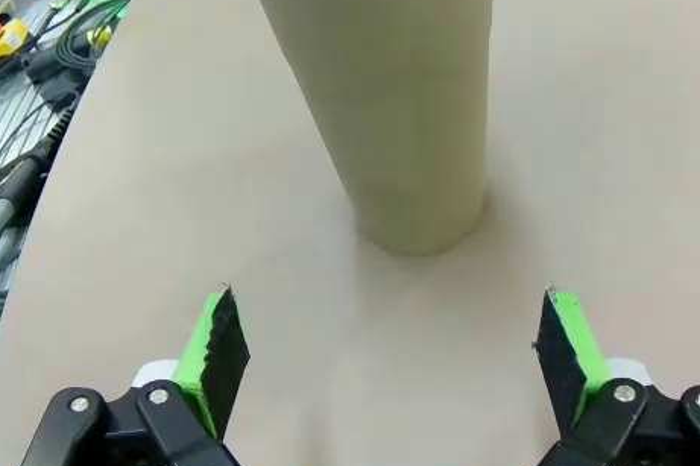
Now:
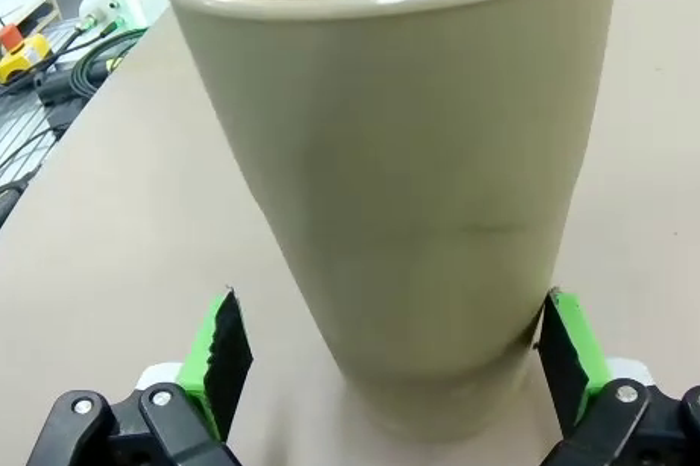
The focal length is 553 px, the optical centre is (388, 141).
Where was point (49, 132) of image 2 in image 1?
[44, 106]
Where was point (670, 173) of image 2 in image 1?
[585, 55]
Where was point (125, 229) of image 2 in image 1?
[161, 155]
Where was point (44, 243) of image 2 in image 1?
[92, 180]
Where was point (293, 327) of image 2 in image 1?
[312, 196]
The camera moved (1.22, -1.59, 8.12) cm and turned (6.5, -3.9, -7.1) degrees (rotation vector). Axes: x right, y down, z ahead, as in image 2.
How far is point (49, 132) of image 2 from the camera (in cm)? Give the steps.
In image 1: (44, 106)
Lens distortion: too large to triangulate
Depth ≈ 64.3 cm
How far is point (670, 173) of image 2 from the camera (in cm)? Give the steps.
In image 1: (585, 55)
Lens distortion: too large to triangulate
Depth ≈ 25.7 cm
